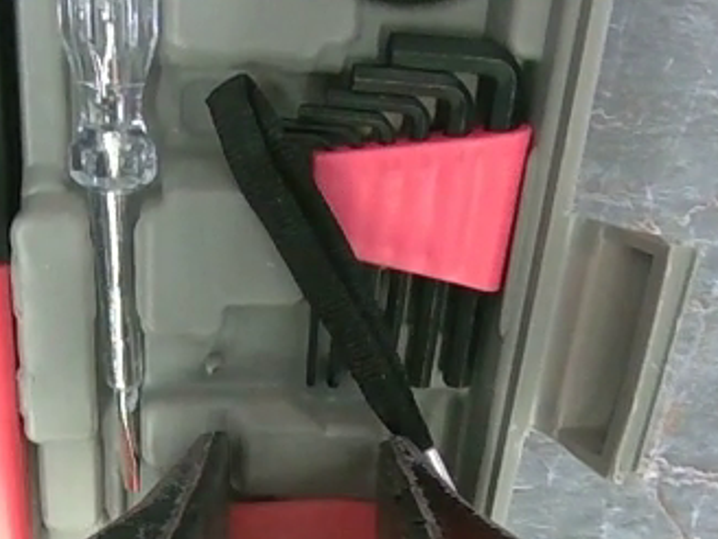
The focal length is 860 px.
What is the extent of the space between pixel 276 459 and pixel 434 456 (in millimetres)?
25

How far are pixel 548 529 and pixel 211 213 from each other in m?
0.121

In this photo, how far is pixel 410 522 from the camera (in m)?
0.111

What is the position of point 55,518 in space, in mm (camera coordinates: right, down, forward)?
(-50, 41, 135)

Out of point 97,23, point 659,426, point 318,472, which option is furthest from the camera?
point 659,426

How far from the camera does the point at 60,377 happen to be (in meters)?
0.125

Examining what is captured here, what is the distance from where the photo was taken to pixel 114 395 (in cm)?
12.9

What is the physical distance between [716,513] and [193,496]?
14.8cm

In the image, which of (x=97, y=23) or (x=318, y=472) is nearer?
(x=97, y=23)

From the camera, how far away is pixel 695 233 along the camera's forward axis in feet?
0.586

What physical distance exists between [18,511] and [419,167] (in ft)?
0.270

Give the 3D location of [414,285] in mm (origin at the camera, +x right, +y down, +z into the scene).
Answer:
(8, 3, 134)

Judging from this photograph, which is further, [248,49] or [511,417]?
[511,417]

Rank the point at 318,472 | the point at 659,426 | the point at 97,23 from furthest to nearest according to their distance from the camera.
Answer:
the point at 659,426 > the point at 318,472 > the point at 97,23

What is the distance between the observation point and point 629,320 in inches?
5.34

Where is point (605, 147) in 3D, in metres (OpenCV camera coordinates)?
(0.046, -0.023, 0.167)

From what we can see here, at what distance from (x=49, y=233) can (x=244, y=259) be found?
0.090ft

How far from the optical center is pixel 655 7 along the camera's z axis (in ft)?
0.526

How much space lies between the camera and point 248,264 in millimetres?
125

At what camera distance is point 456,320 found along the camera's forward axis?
0.451ft

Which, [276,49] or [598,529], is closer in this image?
[276,49]

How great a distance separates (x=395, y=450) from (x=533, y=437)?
6.2cm

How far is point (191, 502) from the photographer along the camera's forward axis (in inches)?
4.32
